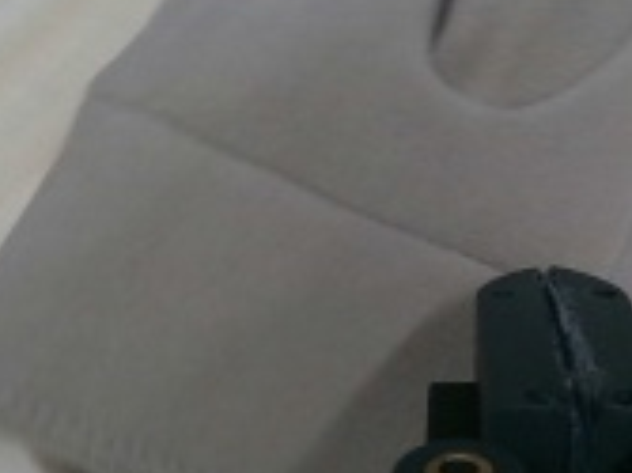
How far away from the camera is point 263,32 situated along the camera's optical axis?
0.13 metres

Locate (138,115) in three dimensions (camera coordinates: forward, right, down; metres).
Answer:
(0.124, -0.024, -0.017)

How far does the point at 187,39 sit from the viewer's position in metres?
0.13

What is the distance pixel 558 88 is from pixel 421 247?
0.03 m

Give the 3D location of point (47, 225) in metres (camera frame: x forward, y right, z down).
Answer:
(0.118, -0.035, -0.001)

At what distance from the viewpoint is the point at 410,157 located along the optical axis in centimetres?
12.3

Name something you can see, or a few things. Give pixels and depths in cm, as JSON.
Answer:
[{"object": "beige glove", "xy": [429, 119], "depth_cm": 12.5}]

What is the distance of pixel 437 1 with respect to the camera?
0.442ft

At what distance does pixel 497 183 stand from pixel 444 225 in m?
0.01

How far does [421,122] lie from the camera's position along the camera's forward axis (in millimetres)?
125

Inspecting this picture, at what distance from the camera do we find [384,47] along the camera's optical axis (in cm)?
13.0

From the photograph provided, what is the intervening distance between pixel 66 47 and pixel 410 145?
60 mm

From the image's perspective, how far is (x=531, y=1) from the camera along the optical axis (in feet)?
0.43

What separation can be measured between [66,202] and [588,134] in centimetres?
7.4

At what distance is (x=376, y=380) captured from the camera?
0.11 m
